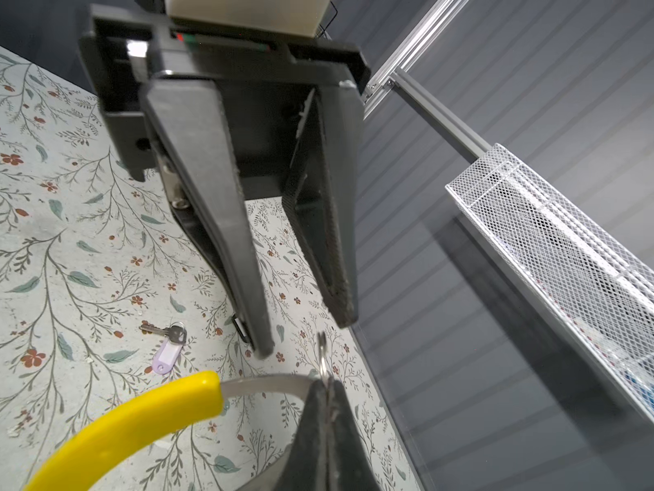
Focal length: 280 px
[INFO] point (388, 290) camera distance: 66.8 cm
[INFO] point (482, 201) vs point (399, 338) closest: point (482, 201)
[INFO] d(point (482, 201), point (593, 25)): 41.2 cm
[INFO] point (530, 178) depth estimate: 42.3 cm
[INFO] depth of point (405, 52): 74.5 cm
[INFO] measured depth of point (593, 25): 51.5 cm
[INFO] Euclidean distance point (388, 290) to point (399, 338): 10.5 cm
[INFO] point (628, 417) distance from viewpoint: 39.7 cm
